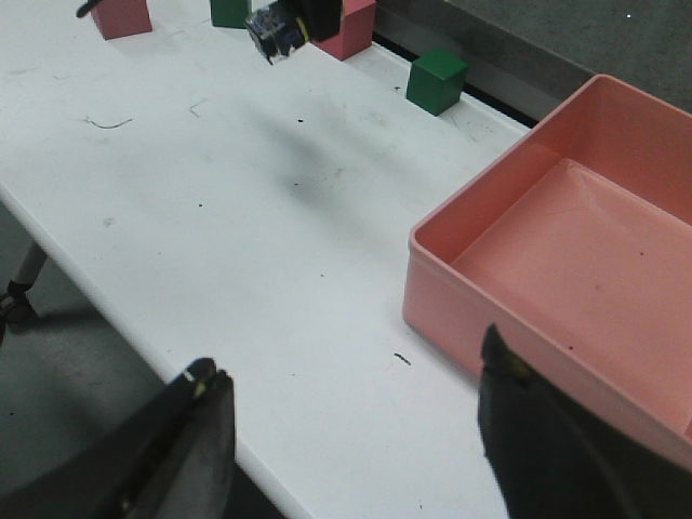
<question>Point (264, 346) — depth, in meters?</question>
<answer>Point (264, 346) sits about 0.427m away.</answer>
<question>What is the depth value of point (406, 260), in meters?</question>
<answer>Maybe 0.492m.</answer>
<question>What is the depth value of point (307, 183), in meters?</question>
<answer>Roughly 0.545m from the viewpoint.</answer>
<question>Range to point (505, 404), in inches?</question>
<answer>That's 3.9in.</answer>
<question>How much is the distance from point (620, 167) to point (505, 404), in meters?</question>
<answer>Roughly 0.531m.</answer>
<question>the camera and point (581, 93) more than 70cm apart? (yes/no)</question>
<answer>no</answer>
